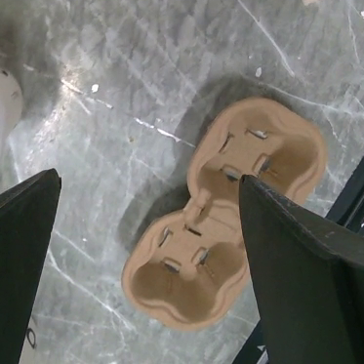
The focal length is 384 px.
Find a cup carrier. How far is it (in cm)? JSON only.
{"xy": [217, 212], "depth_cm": 31.6}
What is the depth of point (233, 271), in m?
0.338
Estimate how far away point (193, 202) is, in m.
0.317
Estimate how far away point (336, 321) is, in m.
0.067
